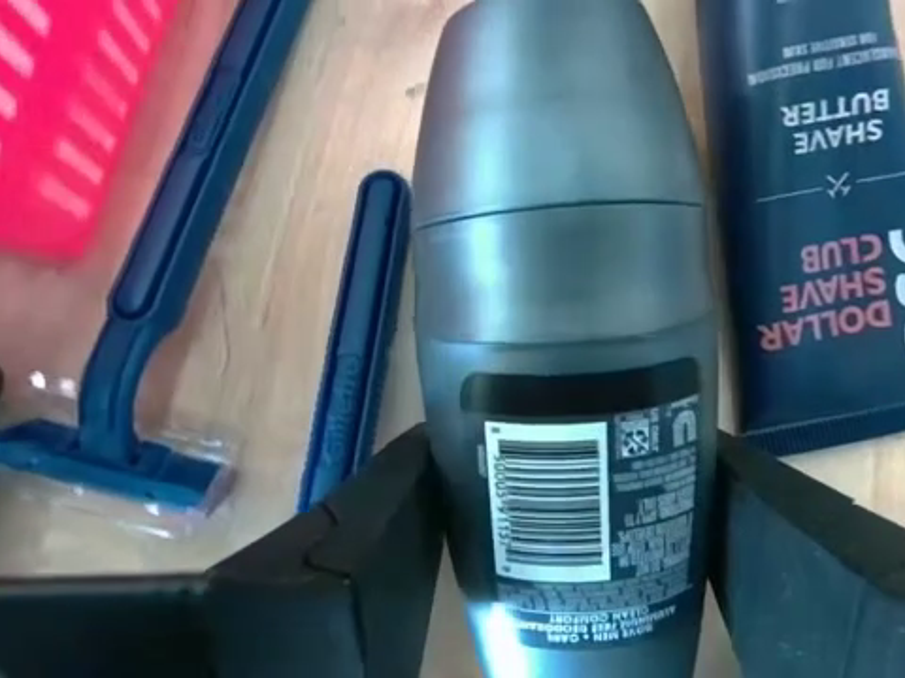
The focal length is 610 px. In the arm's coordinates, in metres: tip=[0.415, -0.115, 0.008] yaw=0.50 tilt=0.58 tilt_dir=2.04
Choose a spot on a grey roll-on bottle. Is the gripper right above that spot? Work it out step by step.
Grey roll-on bottle: pixel (566, 300)
Going straight down, the gripper lands at: (567, 450)
Gap right in the image ≈ -0.004 m
Gap up in the image ≈ 0.015 m
Image right, in the arm's axes = (cos(yaw), sin(yaw)) = (cos(0.50), sin(0.50)) = (0.878, 0.479)
Image up, in the arm's axes = (-sin(yaw), cos(yaw)) = (-0.479, 0.878)
Move = gap right · image right + gap up · image up = -0.004 · (0.878, 0.479) + 0.015 · (-0.479, 0.878) = (-0.011, 0.011) m
Target = tip + move = (0.415, -0.115) + (-0.011, 0.011) = (0.404, -0.104) m
Length of the move = √((-0.011)² + 0.011²) = 0.016 m
Lined up (within 0.02 m)? 0.016 < 0.02, so yes
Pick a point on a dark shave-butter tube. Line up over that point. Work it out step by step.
Dark shave-butter tube: pixel (838, 208)
Going straight down, the gripper lands at: (567, 450)
Gap right in the image ≈ 0.045 m
Gap up in the image ≈ 0.038 m
Image right, in the arm's axes = (cos(yaw), sin(yaw)) = (cos(0.50), sin(0.50)) = (0.878, 0.479)
Image up, in the arm's axes = (-sin(yaw), cos(yaw)) = (-0.479, 0.878)
Move = gap right · image right + gap up · image up = 0.045 · (0.878, 0.479) + 0.038 · (-0.479, 0.878) = (0.021, 0.055) m
Target = tip + move = (0.415, -0.115) + (0.021, 0.055) = (0.436, -0.060) m
Length of the move = √(0.021² + 0.055²) = 0.059 m
Lined up before moving (within 0.02 m)? 0.059 ≥ 0.02, so no
